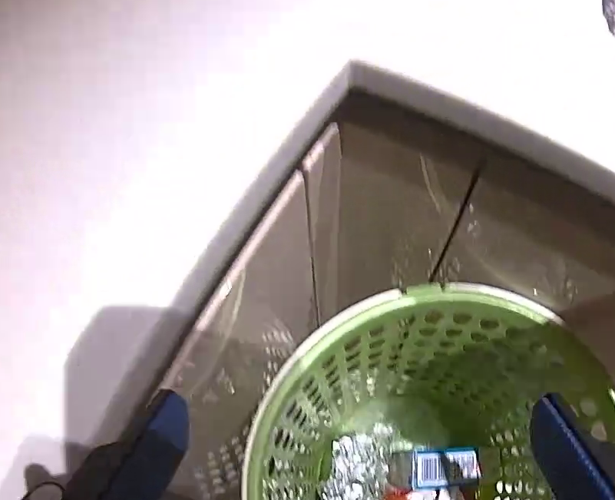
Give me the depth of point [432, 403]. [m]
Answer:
The depth is 0.480 m.
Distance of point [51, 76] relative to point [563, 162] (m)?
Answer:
I get 0.255 m.
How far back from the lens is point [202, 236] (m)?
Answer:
0.163 m from the camera.
